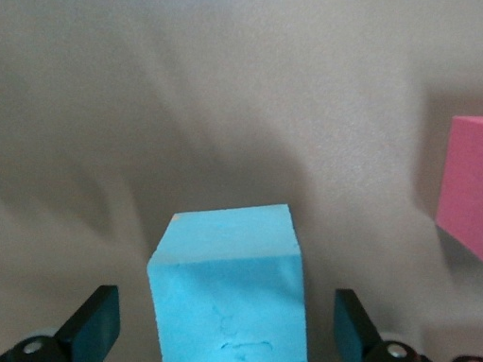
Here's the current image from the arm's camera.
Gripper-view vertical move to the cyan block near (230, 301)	up
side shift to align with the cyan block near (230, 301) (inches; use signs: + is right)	0.1
